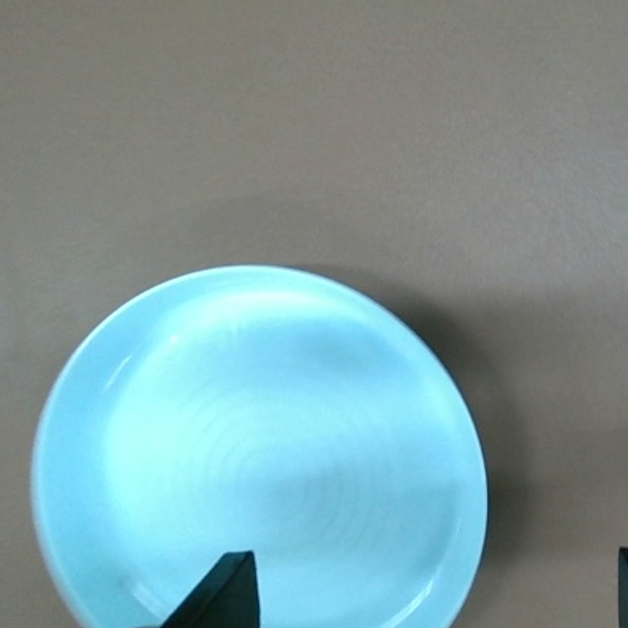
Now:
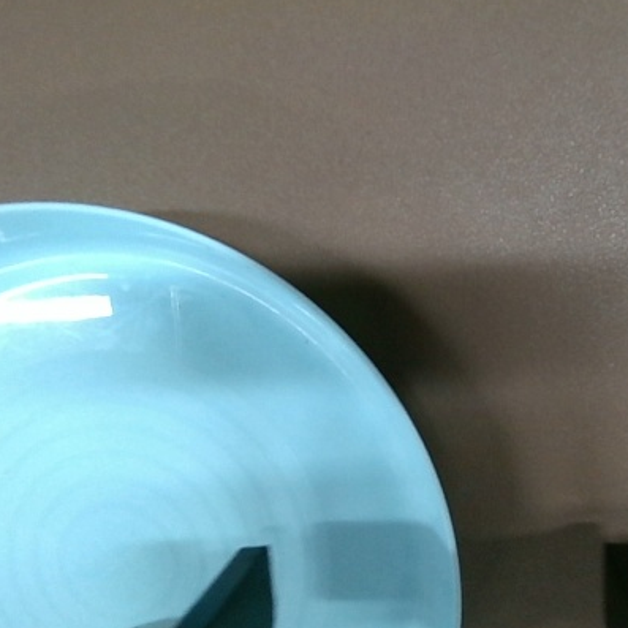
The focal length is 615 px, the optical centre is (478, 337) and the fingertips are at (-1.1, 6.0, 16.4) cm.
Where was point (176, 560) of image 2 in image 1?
[309, 488]
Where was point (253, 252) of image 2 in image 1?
[357, 288]
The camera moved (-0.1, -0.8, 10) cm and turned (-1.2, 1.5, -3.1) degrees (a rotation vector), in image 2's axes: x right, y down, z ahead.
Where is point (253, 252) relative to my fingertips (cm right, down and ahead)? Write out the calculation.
Same point in image 1: (357, 288)
Lens distortion: small
Without the rotation = (357, 288) rotated by (1.2, -1.5, 3.1) degrees = (343, 268)
Shift in x = 343 - 253 = 90 px
Pixels from centre = 343 - 478 = -135 px
Depth = (focal length · move right - pixels from centre · move ahead) / shift = (615 · (-0.1) - (-135) · 10) / 90 = (-61.5 - (-1350)) / 90 = 1288.5 / 90 = 14.3 cm
Right of the camera = (x - centre x) · depth / focal length = (253 - 478) · 14.3 / 615 = -5.2 cm
Down from the camera = (y - centre y) · depth / focal length = (252 - 337) · 14.3 / 615 = -2.0 cm
Offset = (right, down, depth) - fingertips = (-5.2, -2.0, 14.3) - (-1.1, 6.0, 16.4) = (-4.1, -8.0, -2.1) cm
Would the fingertips close on that exact spot? no
